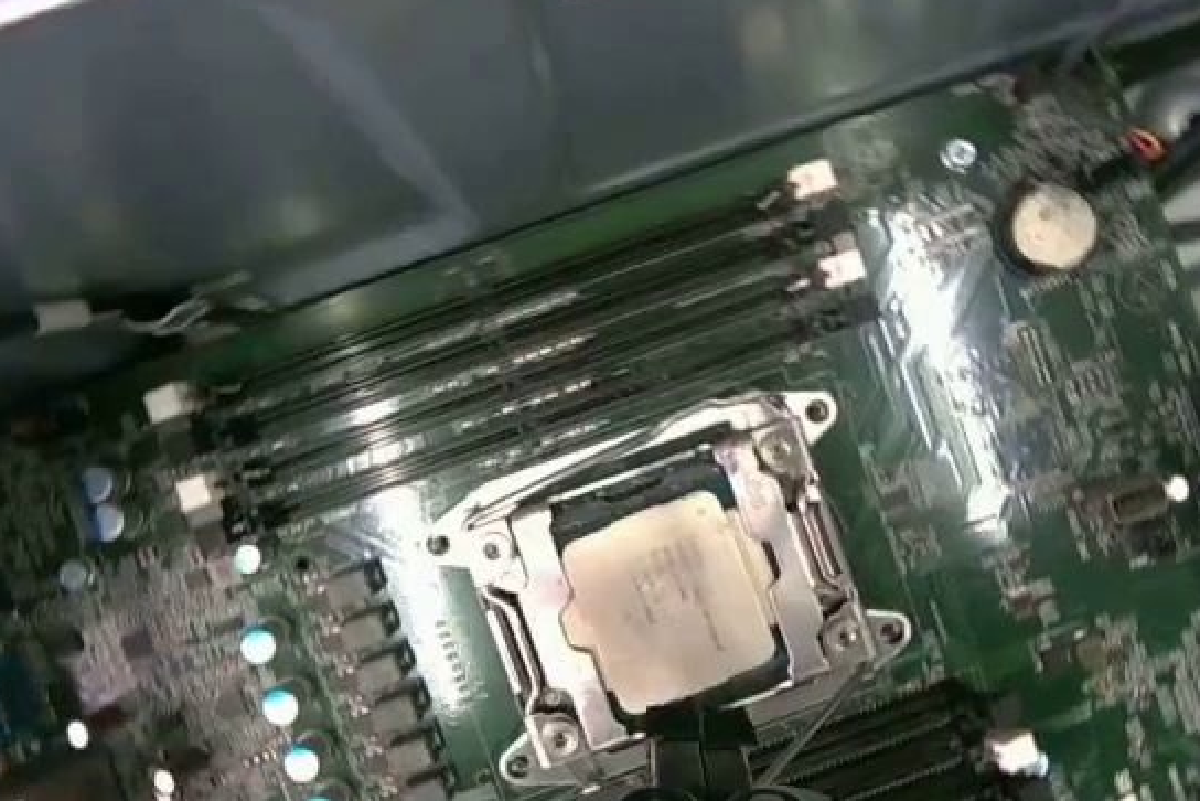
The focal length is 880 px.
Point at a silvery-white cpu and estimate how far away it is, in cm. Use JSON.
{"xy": [651, 592], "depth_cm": 20.1}
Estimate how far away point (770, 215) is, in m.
0.20
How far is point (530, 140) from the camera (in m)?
0.15
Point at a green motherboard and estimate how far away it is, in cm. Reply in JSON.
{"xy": [1044, 466], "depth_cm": 21.2}
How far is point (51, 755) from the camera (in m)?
0.20
